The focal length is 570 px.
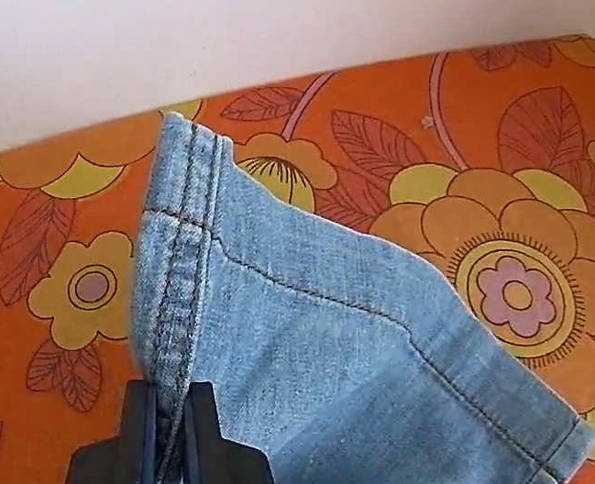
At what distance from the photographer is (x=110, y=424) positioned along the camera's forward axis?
23.6 cm

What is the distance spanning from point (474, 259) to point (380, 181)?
67 mm

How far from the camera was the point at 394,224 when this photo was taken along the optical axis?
0.954 ft

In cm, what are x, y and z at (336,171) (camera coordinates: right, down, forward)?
(2.2, -3.8, 31.2)

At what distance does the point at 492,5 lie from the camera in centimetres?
34.4

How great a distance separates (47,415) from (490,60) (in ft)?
1.146

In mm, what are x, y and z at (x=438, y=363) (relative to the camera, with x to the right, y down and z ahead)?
(59, 48, 222)

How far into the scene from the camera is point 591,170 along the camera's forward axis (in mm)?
310

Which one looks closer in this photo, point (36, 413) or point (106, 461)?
point (106, 461)

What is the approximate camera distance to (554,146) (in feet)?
1.050

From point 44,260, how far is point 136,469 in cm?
22.9

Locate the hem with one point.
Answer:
(186, 191)

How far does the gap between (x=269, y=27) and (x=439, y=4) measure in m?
0.114

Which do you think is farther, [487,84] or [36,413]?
[487,84]

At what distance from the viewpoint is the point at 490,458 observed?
0.210 m

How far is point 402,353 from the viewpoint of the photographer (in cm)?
21.4

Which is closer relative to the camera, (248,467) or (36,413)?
(248,467)

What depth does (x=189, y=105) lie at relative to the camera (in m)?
0.344
